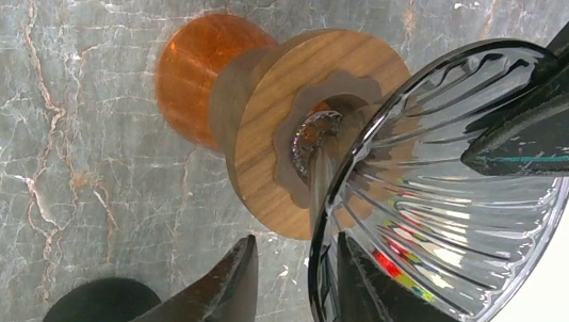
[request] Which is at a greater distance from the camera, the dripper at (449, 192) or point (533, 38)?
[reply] Point (533, 38)
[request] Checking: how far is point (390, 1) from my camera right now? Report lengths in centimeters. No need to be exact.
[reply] About 38 centimeters
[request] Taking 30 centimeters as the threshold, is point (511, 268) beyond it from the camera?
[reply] No
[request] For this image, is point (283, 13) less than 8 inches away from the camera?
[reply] No
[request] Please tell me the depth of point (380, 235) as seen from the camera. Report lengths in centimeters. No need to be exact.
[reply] About 18 centimeters
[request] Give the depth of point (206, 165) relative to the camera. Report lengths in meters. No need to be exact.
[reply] About 0.34 meters
